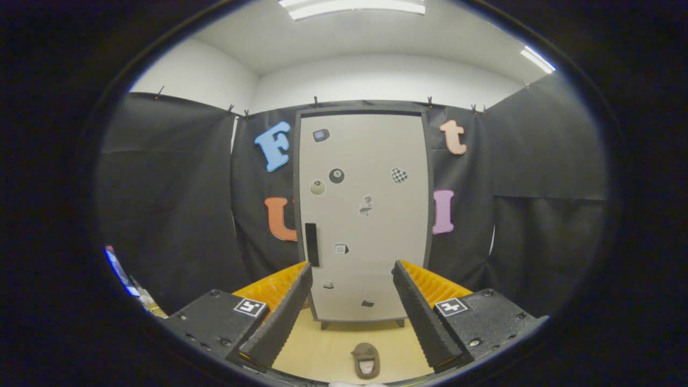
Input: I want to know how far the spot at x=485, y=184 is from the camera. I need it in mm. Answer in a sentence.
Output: Seen from the camera, the spot at x=485, y=184 lies at a depth of 954 millimeters.
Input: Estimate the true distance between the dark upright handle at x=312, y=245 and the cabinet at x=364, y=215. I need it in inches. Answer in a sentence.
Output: The segment joining the dark upright handle at x=312, y=245 and the cabinet at x=364, y=215 has a length of 7.2 inches.
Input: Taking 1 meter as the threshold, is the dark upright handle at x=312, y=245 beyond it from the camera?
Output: No
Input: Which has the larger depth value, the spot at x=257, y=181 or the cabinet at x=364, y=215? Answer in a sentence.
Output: Depth comparison of the spot at x=257, y=181 and the cabinet at x=364, y=215: the farther is the spot at x=257, y=181.
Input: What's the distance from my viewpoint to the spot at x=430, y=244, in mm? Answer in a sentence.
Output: Along the camera's viewing axis, the spot at x=430, y=244 is 469 millimeters out.
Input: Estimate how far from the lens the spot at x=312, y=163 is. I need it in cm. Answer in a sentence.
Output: The z-distance from the camera to the spot at x=312, y=163 is 48.4 centimeters.
